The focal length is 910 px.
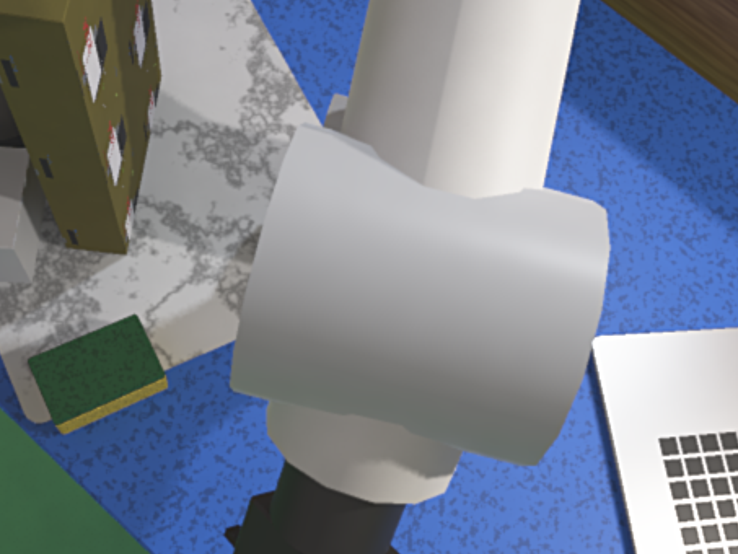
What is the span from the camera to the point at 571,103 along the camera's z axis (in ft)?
3.05

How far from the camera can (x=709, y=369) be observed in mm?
813

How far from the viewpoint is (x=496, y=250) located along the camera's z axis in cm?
31.1

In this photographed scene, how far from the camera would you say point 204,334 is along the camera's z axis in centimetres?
77.7

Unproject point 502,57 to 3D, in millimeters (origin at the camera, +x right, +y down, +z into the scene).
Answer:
(48, -79, 329)

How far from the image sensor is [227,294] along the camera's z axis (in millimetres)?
795

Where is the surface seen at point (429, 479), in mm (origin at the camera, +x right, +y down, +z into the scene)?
(24, 79, 351)

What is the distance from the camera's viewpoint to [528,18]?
33.5cm

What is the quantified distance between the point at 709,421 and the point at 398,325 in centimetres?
57.8

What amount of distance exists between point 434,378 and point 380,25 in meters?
0.14

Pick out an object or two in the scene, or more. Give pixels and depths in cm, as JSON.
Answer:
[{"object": "sponge", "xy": [98, 373], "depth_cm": 71.6}]

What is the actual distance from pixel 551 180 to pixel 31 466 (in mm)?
1132

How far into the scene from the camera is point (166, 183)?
83.2 cm

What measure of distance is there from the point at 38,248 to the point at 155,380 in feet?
0.57

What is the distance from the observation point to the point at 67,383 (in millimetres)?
710
